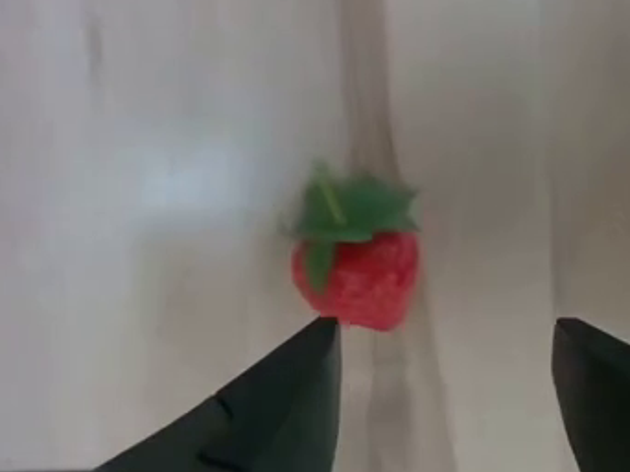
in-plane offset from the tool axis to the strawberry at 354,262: 2.2 cm left, 0.1 cm up
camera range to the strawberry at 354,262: 14.4 cm
